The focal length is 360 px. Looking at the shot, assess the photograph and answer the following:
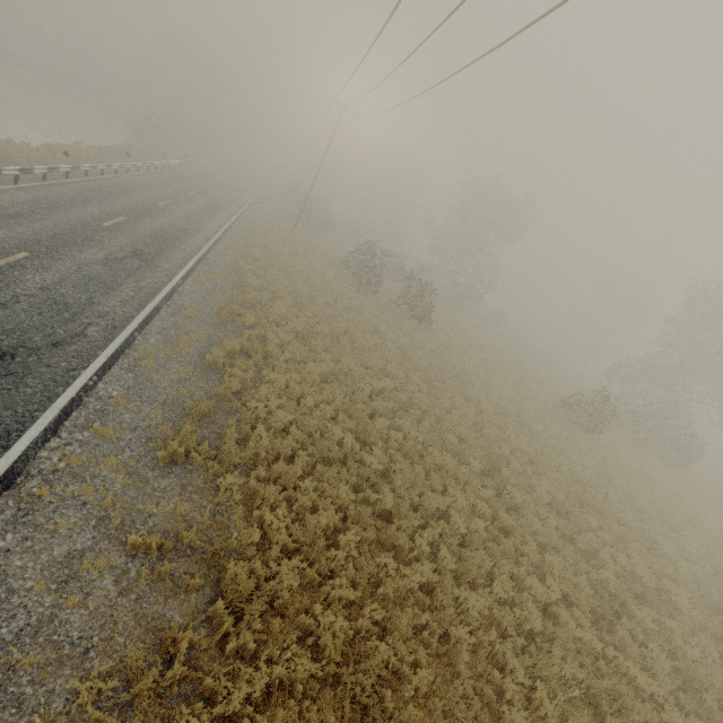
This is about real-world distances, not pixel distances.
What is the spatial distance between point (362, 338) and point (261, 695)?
1400cm

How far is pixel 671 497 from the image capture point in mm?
18641

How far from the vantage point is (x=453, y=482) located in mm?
10828

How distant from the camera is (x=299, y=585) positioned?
663cm

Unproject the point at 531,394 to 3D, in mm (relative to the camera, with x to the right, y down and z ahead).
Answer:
(10604, 2079, 22547)

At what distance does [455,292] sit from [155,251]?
1219 inches

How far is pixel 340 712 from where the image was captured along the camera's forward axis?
5.01 m

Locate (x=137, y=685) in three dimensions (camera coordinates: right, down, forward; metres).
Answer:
(-2.54, 3.67, 4.09)

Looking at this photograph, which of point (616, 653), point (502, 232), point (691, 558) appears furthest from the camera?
point (502, 232)

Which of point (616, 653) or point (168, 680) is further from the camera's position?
point (616, 653)

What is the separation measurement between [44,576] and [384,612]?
5.26 meters

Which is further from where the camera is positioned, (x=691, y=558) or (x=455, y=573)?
(x=691, y=558)

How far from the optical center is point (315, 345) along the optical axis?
15.6 m

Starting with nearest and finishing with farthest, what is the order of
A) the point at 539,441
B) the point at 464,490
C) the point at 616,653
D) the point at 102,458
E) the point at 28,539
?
the point at 28,539, the point at 102,458, the point at 616,653, the point at 464,490, the point at 539,441

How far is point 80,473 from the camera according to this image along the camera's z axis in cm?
636

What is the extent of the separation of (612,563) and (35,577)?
1370cm

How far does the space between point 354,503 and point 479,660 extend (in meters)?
3.85

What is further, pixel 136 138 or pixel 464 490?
pixel 136 138

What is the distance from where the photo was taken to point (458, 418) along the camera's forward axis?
15.1 m

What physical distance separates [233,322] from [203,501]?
8.24 m
